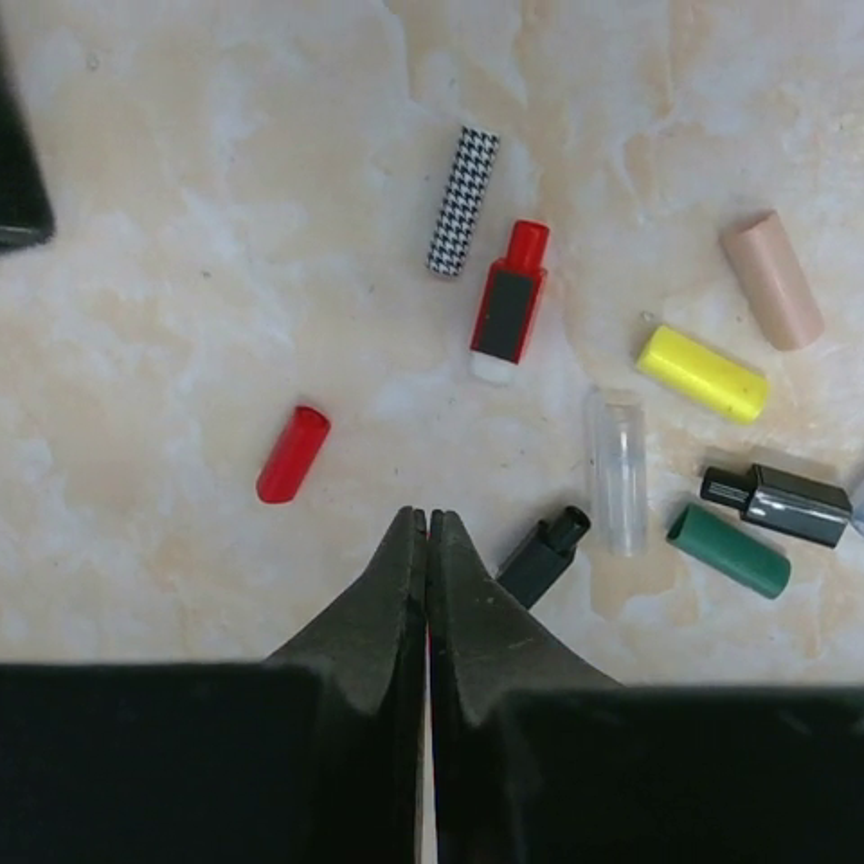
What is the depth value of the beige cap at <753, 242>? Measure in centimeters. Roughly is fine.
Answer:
17cm.
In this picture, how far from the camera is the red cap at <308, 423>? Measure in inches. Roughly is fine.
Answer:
9in.
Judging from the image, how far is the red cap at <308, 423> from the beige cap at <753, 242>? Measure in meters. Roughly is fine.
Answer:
0.13m.
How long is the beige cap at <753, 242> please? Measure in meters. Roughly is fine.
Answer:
0.03m.
